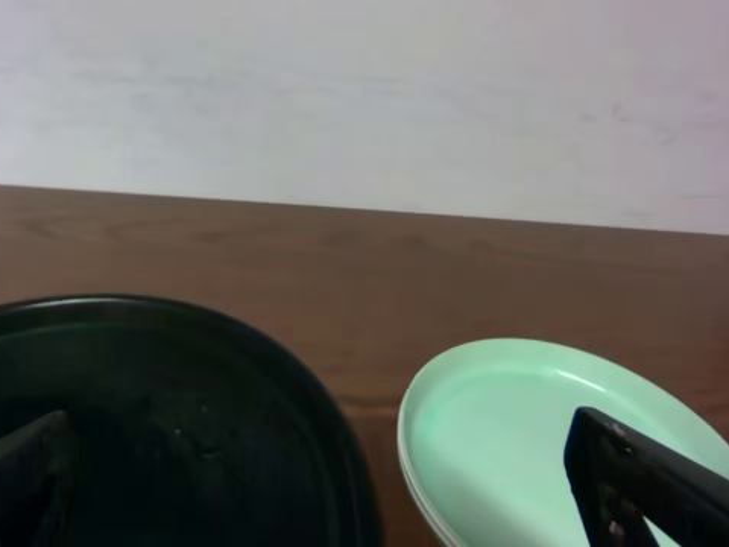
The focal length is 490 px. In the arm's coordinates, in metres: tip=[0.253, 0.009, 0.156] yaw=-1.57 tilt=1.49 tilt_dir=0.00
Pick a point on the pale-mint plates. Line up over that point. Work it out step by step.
Pale-mint plates: at (545, 426)
Where the gripper would land: below the picture
Offset right in the picture ≈ 0.151 m
Offset up in the picture ≈ 0.160 m
Picture right, in the arm's axes = (cos(yaw), sin(yaw)) = (cos(-1.57), sin(-1.57)) = (0.001, -1.000)
Picture up, in the arm's axes = (-sin(yaw), cos(yaw)) = (1.000, 0.001)
Move = offset right × picture right + offset up × picture up = 0.151 × (0.001, -1.000) + 0.160 × (1.000, 0.001) = (0.160, -0.151) m
Target = tip + move = (0.253, 0.009) + (0.160, -0.151) = (0.413, -0.142) m
Distance to move = √(0.160² + (-0.151)²) = 0.220 m
Lined up before moving (within 0.02 m)? 0.220 ≥ 0.02, so no
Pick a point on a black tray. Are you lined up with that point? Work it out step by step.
Black tray: at (135, 397)
Where the gripper would land: below the picture
Offset right in the picture ≈ -0.113 m
Offset up in the picture ≈ 0.174 m
Picture right, in the arm's axes = (cos(yaw), sin(yaw)) = (cos(-1.57), sin(-1.57)) = (0.001, -1.000)
Picture up, in the arm's axes = (-sin(yaw), cos(yaw)) = (1.000, 0.001)
Move = offset right × picture right + offset up × picture up = -0.113 × (0.001, -1.000) + 0.174 × (1.000, 0.001) = (0.174, 0.113) m
Target = tip + move = (0.253, 0.009) + (0.174, 0.113) = (0.427, 0.122) m
Distance to move = √(0.174² + 0.113²) = 0.207 m
Lined up (within 0.02 m)? 0.207 ≥ 0.02, so no
